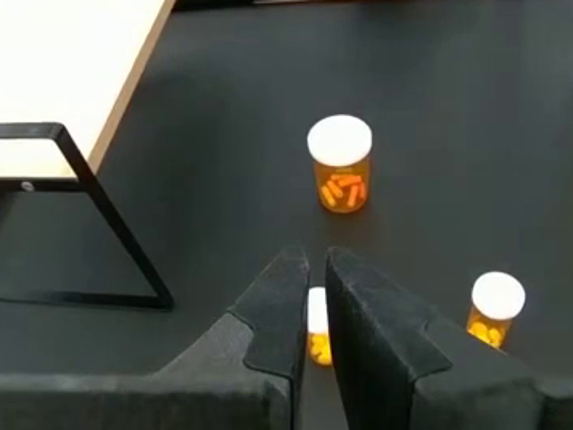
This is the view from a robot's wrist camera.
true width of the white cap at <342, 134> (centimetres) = 4.4
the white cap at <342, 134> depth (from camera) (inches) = 14.9
